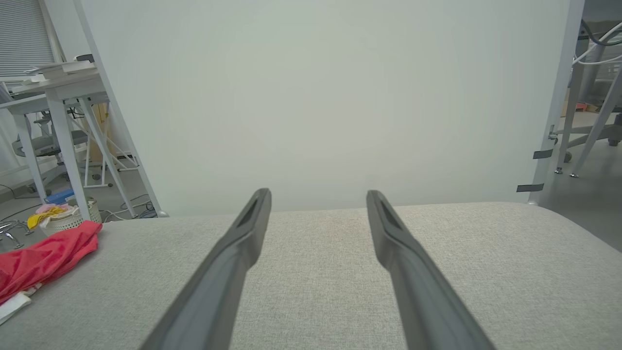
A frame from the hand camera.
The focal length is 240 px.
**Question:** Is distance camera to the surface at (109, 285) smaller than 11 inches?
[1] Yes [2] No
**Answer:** [2]

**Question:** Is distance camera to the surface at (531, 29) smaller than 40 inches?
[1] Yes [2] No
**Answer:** [1]

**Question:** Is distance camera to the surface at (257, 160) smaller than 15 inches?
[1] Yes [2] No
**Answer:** [2]

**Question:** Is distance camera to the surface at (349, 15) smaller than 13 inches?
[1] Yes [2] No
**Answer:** [2]

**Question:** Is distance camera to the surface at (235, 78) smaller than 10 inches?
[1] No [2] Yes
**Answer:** [1]

